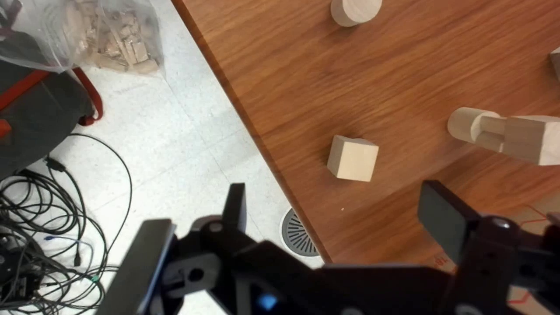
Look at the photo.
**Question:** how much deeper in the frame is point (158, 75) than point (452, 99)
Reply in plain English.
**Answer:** The camera's distance to point (158, 75) is greater than its distance to point (452, 99) by 630 millimetres.

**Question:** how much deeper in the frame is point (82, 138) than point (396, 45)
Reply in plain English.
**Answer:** The camera's distance to point (82, 138) is greater than its distance to point (396, 45) by 671 millimetres.

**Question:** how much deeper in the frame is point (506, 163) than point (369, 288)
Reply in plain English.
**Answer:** The camera's distance to point (506, 163) is greater than its distance to point (369, 288) by 226 millimetres.

